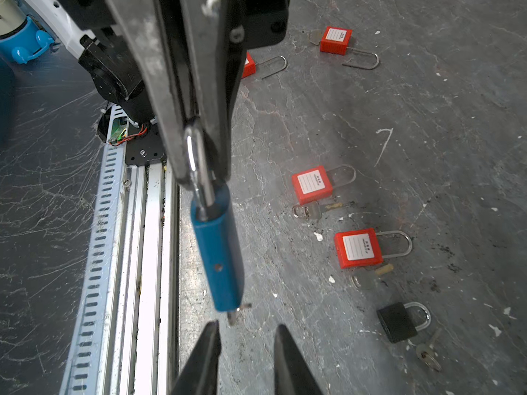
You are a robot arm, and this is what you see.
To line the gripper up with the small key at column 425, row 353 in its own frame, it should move 19.3 cm to the right and 17.2 cm down.
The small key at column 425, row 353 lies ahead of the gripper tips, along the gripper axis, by 9.8 cm.
